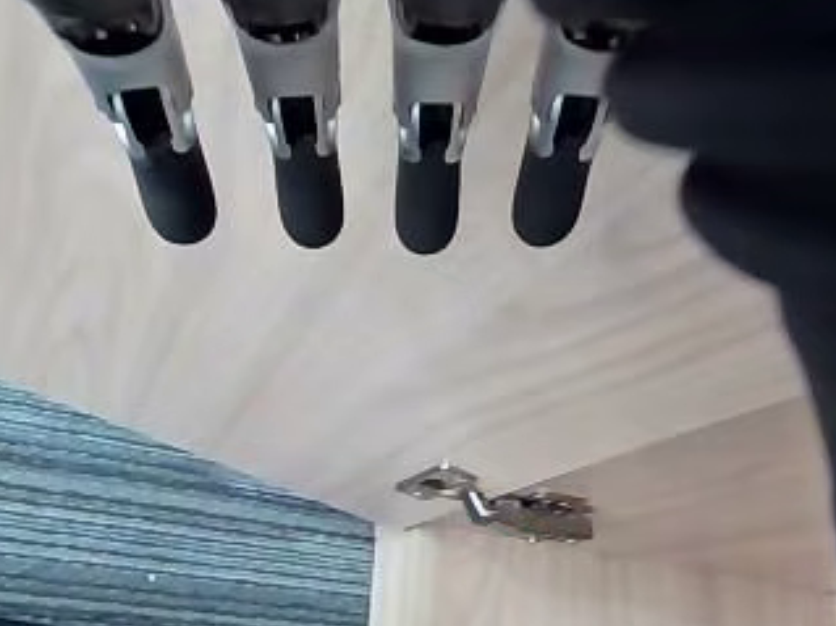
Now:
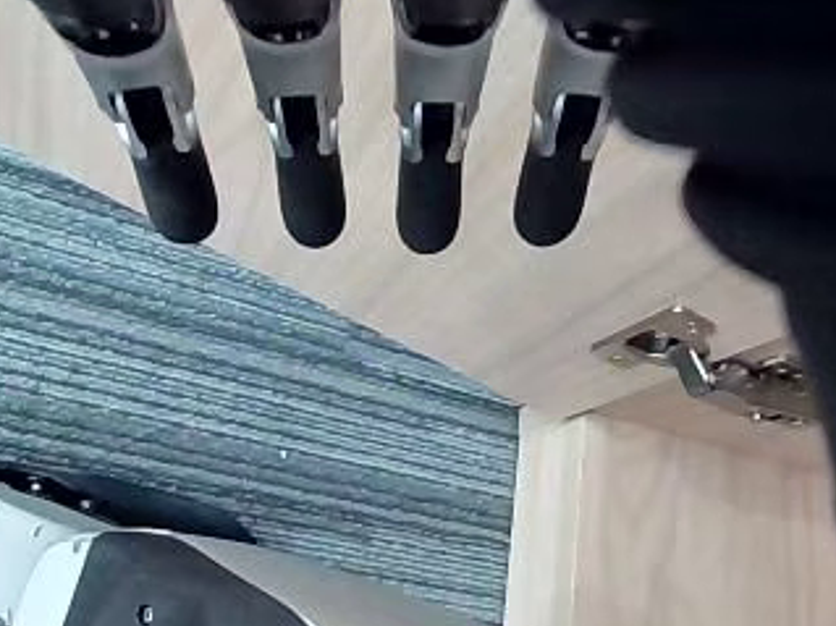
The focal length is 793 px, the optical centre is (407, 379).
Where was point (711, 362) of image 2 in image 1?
[489, 499]
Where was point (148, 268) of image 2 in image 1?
[22, 417]
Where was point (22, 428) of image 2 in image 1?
out of view
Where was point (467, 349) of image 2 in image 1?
[303, 481]
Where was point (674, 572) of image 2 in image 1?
out of view
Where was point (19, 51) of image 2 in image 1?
out of view
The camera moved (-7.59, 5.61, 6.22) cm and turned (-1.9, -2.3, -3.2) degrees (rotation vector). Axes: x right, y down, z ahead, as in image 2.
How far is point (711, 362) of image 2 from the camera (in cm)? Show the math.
Match in image 1: (489, 499)
Lens distortion: small
Without the rotation = (489, 499) rotated by (1.9, 2.3, 3.2) degrees = (515, 478)
Shift in x = 515 − 711 = -196 px
Pixels from centre = 515 − 407 = 108 px
Depth = (focal length × move right − pixels from centre × move ahead) / shift = (793 × (-7.59) − 108 × 6.22) / (-196) = (-6018.87 − 671.76) / (-196) = -6690.63 / (-196) = 34.1 cm
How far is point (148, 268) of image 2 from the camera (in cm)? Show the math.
Match in image 1: (22, 417)
Lens distortion: small
Without the rotation = (22, 417) rotated by (1.9, 2.3, 3.2) degrees = (60, 370)
Shift in y = 370 − 268 = 102 px
Pixels from centre = 370 − 379 = -9 px
Depth = (focal length × move down − pixels from centre × move ahead) / shift = (793 × 5.61 − (-9) × 6.22) / 102 = (4448.73 − (-55.98)) / 102 = 4504.71 / 102 = 44.2 cm
